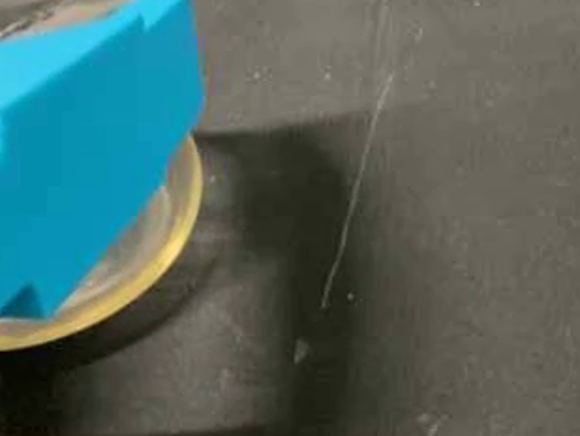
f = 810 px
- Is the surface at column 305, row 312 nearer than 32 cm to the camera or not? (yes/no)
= Yes
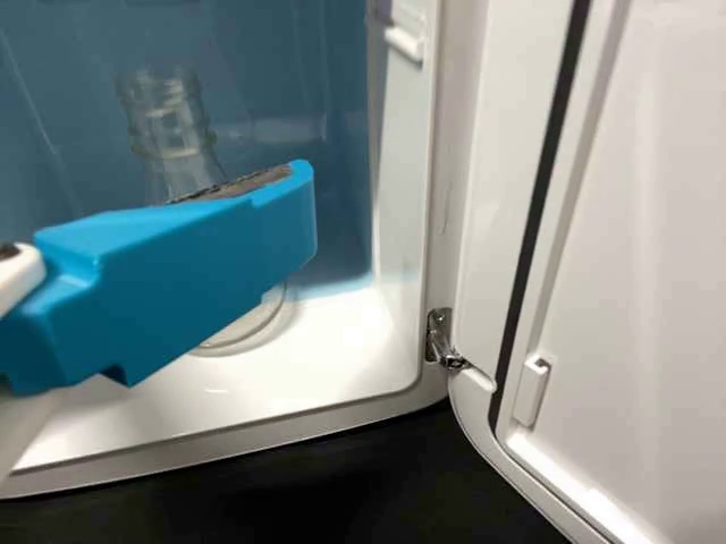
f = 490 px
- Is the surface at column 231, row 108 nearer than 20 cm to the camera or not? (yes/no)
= No
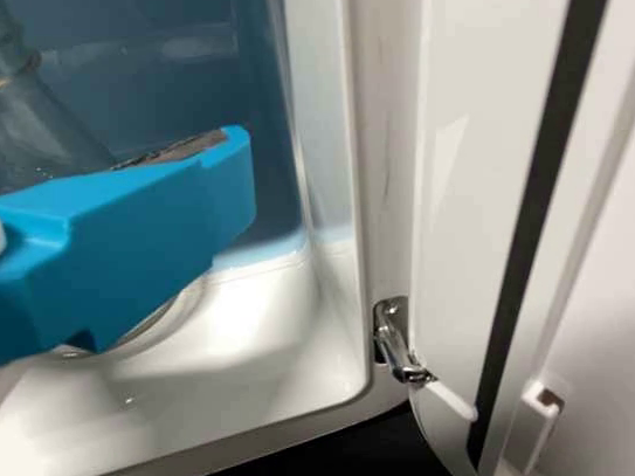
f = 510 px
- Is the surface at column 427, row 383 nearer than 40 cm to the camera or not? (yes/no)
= Yes
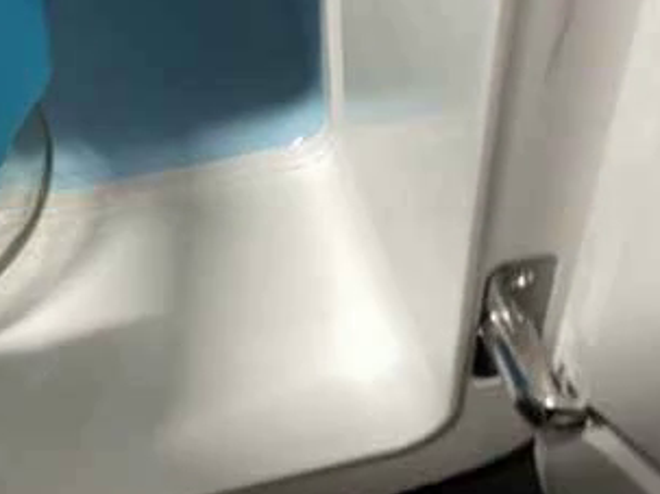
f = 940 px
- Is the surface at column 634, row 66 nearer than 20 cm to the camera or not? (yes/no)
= Yes
